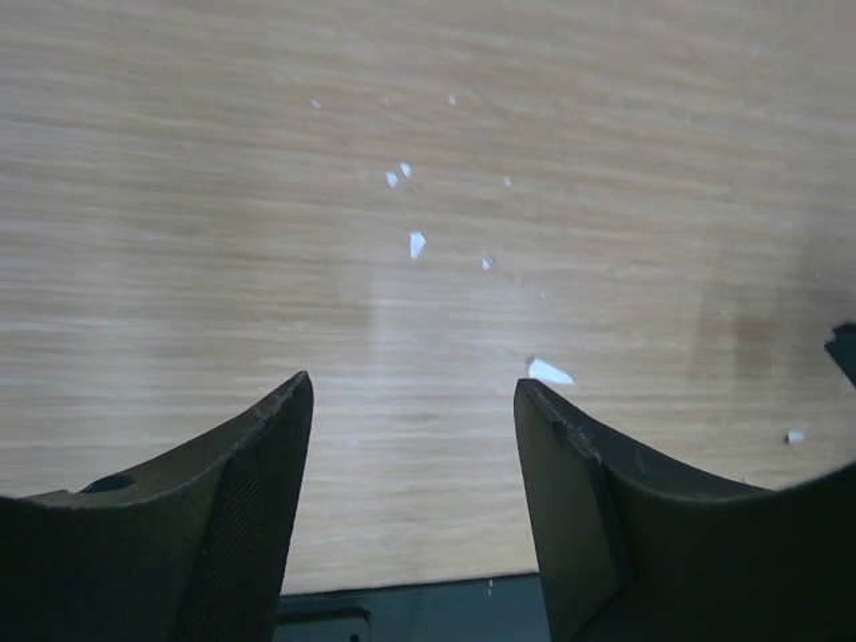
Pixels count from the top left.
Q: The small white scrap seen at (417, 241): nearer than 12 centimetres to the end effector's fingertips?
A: No.
